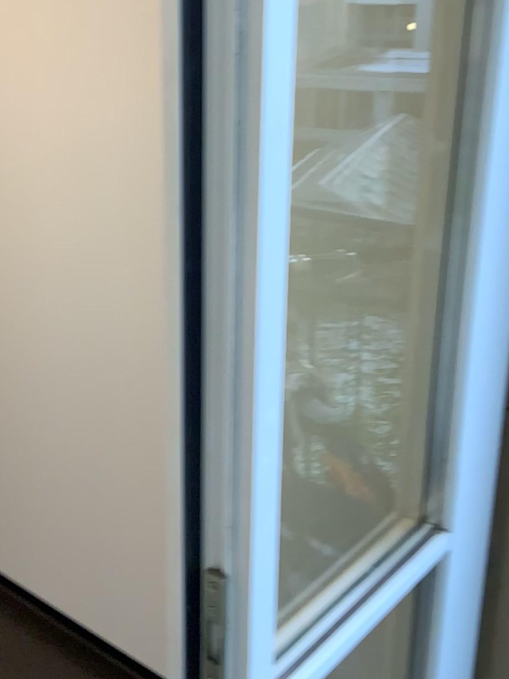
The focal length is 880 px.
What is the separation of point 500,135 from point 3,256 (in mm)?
1353

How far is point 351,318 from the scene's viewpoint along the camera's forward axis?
141 cm

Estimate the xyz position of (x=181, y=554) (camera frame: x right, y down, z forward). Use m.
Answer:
(-0.06, 0.19, 0.79)

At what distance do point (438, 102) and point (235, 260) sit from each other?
0.41m

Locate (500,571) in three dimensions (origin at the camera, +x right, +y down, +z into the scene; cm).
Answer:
(35, 32, 129)

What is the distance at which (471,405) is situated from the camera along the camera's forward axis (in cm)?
115

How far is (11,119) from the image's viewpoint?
6.06ft

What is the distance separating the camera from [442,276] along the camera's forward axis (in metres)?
1.04

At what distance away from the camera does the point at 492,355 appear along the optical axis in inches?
44.3

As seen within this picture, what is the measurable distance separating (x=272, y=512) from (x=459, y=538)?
19.0 inches

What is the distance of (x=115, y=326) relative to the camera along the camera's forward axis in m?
1.83

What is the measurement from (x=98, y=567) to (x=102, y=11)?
128 cm

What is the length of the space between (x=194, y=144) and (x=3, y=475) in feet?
5.94

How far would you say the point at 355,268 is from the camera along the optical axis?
4.53ft

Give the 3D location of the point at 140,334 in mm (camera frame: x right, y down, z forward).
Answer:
(-231, -10, 1790)

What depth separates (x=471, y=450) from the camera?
3.90 feet

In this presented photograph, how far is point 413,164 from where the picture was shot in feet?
3.79

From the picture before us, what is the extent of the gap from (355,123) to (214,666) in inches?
31.2
